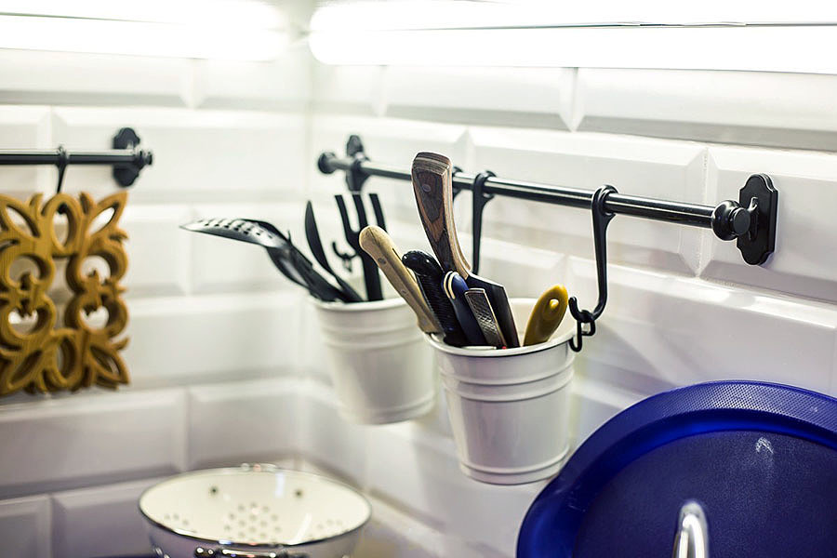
Input: What's the distance to the kitchen utensil at (445,234) from the camera position? (Unit: cm)
Output: 126 cm.
Input: Estimate how far from the lens the black mounting plate at (763,220) is. (Unit: cm)
Output: 116 cm.
Input: Where along the depth axis is the black plastic spatula at (273,250), counting from the camera? (Unit: cm)
Output: 140 cm.
Input: Compute the depth of the second white bucket at (511,405) in camera coordinates. (Unit: cm)
Output: 126 cm.
Input: Guess how far the black s-hook at (600,269) is from the lens. (Unit: cm)
Output: 126 cm.
